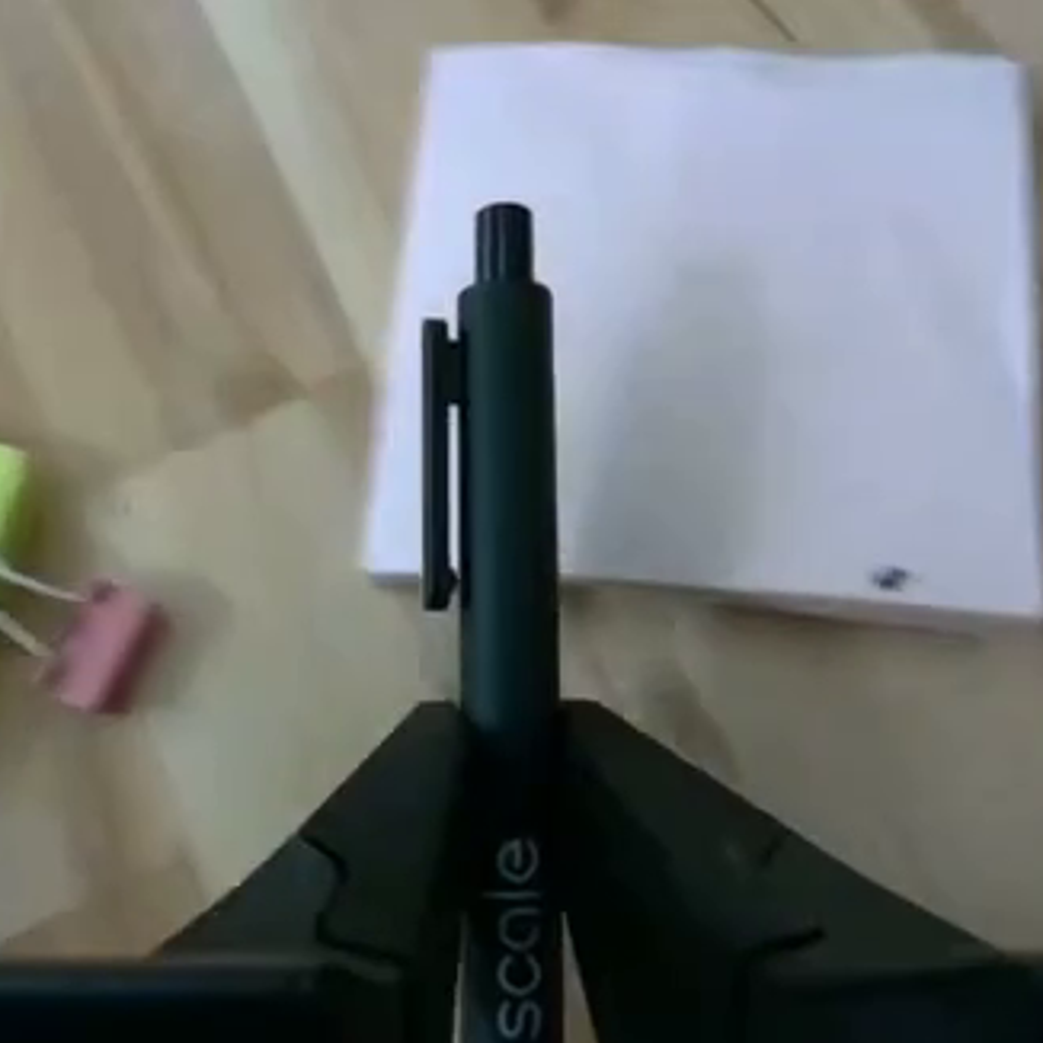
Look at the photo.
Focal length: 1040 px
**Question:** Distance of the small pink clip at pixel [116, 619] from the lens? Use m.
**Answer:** 0.131 meters

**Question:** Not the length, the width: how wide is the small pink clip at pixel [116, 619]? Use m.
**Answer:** 0.010 meters

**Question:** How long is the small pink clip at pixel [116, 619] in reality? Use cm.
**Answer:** 1.6 centimeters

